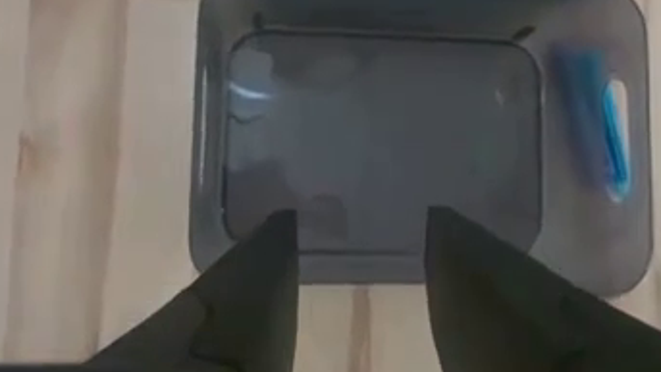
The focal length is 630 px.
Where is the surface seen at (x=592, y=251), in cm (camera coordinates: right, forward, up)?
(14.6, 35.7, -3.6)

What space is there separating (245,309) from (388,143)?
278 mm

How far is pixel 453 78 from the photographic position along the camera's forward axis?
0.35 metres

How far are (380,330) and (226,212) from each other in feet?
0.34

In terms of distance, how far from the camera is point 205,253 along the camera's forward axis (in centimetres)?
32.7

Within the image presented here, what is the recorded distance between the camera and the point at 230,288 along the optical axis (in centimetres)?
7.4

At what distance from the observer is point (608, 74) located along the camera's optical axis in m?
0.33

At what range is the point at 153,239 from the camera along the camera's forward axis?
1.072 ft

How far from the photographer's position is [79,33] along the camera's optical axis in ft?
1.05

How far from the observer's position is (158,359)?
5.9 cm

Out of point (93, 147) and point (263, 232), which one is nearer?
point (263, 232)

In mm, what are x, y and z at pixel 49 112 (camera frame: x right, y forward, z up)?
(-148, 319, 38)

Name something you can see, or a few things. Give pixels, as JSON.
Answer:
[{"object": "grey tray", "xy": [218, 105]}]

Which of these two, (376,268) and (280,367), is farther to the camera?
(376,268)

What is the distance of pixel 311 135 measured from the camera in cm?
33.5

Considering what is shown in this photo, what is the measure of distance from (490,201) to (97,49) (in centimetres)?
22.9

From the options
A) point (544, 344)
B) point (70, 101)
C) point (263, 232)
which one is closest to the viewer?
point (544, 344)

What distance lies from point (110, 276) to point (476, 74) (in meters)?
0.23
